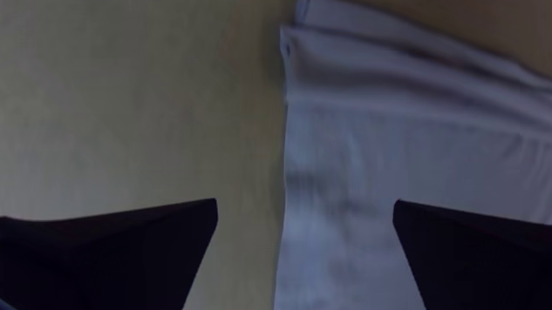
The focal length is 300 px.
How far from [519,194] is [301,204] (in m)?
0.260

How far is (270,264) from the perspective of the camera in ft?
0.692

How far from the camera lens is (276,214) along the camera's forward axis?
212 mm

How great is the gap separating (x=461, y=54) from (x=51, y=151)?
0.361 m

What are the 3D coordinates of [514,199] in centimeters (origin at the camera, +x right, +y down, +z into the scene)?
(26.1, 5.7, 25.6)

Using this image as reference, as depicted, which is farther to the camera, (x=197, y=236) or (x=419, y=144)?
(x=419, y=144)

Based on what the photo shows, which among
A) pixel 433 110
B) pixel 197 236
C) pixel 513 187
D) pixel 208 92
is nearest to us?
pixel 197 236

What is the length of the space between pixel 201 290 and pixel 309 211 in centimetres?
10.1

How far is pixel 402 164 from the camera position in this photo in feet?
0.742

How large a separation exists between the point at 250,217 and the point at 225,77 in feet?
0.326

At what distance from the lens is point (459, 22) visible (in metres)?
0.241

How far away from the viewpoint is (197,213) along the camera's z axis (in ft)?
0.310

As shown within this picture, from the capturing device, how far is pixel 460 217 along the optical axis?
68 millimetres

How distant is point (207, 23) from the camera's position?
202mm

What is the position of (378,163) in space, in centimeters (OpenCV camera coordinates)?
(7.9, 0.7, 22.3)

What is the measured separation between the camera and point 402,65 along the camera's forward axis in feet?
0.715

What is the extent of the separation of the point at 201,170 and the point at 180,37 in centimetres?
9.6

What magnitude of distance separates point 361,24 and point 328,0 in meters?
0.033

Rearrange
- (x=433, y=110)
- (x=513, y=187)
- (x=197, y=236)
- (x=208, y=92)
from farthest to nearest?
(x=513, y=187) > (x=433, y=110) > (x=208, y=92) > (x=197, y=236)

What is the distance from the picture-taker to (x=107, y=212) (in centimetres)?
19.2

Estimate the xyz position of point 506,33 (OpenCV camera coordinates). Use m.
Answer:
(0.272, -0.141, 0.259)

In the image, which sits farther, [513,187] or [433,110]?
[513,187]

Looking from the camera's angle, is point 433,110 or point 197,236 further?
point 433,110
